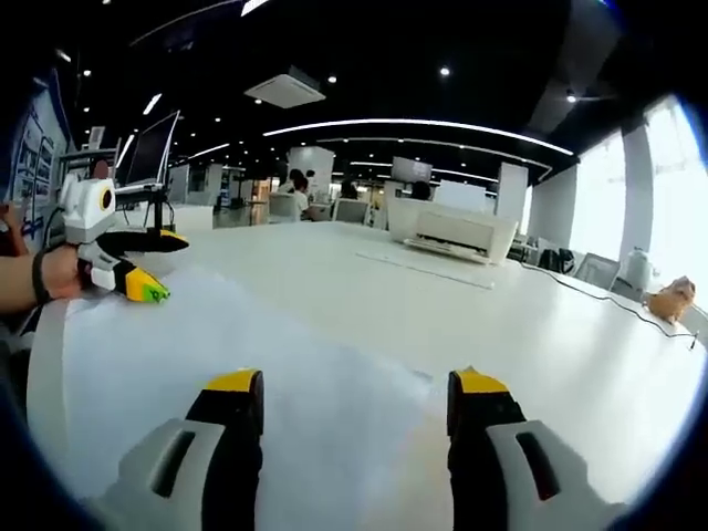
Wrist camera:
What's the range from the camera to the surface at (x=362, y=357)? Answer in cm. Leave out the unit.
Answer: 16.2
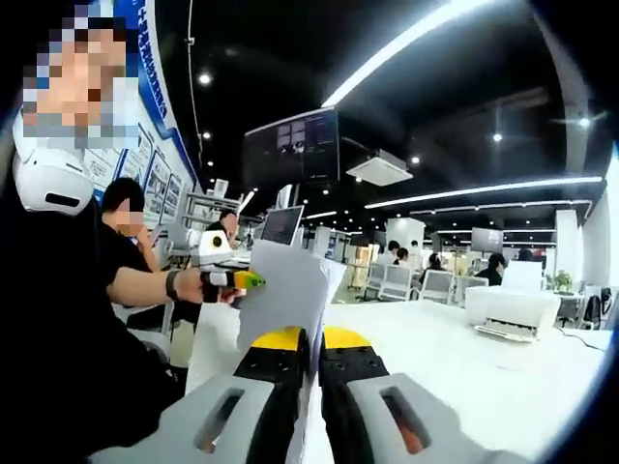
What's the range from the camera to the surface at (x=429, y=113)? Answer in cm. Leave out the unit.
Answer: 197.2
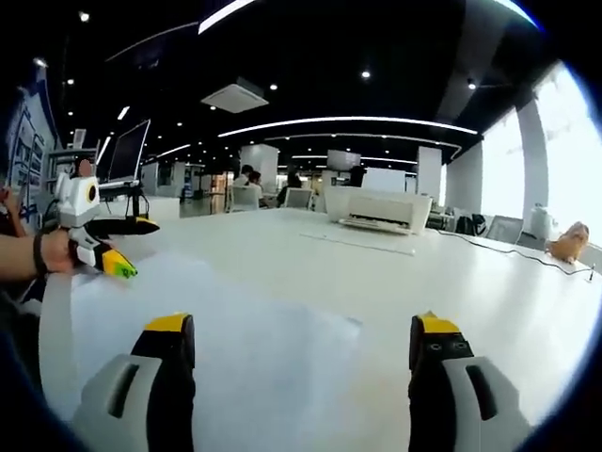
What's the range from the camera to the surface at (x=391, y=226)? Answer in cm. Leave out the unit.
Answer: 66.2
